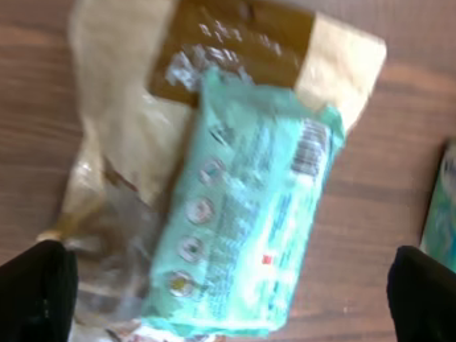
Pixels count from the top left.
1. The shiny crinkled plastic wrapper @ <165, 24>: lateral and vertical shift needed to align the TCP?
[A] left by 2.7 centimeters / up by 2.3 centimeters [B] right by 2.7 centimeters / down by 2.3 centimeters [C] right by 2.7 centimeters / up by 2.3 centimeters [D] left by 2.7 centimeters / down by 2.3 centimeters
A
2. Measure the sideways offset of the teal packet @ <266, 144> from the jaws.
right by 1.8 centimeters
3. how far is the teal packet @ <266, 144> in front of gripper along the direction its pointing
[A] 9.7 centimeters [B] 29.4 centimeters [C] 16.9 centimeters
A
